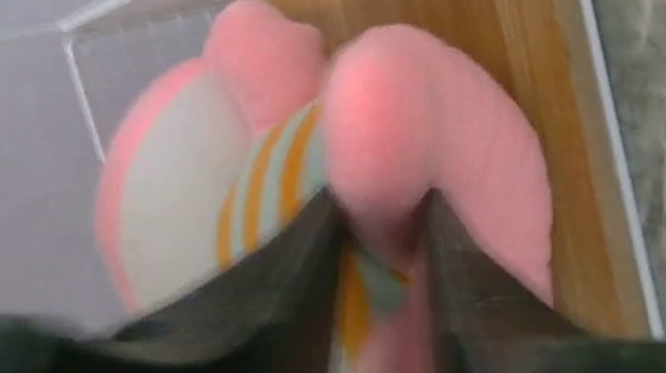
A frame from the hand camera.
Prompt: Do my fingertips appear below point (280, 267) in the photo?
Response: no

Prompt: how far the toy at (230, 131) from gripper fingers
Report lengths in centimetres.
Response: approx 6.2 centimetres

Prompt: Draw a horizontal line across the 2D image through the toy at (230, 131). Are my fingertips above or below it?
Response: below

